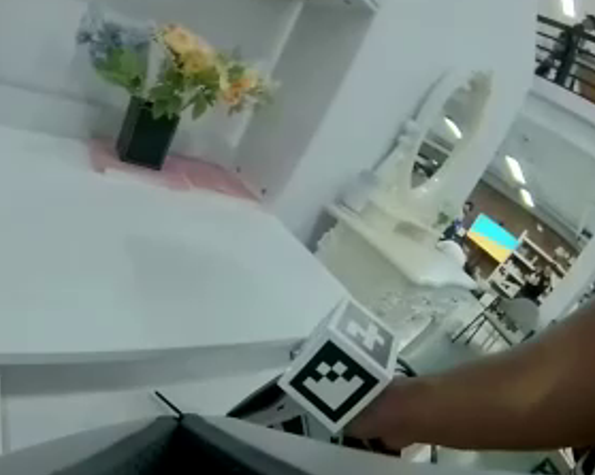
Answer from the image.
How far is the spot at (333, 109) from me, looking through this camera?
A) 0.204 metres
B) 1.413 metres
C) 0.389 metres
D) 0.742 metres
D
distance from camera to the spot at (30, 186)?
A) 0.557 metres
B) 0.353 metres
B
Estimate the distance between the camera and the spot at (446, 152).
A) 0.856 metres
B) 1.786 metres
B
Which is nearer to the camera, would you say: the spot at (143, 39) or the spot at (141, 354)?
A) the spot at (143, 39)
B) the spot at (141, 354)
B
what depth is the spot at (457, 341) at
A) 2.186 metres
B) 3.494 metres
B
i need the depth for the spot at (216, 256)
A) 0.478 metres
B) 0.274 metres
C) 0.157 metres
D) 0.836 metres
A
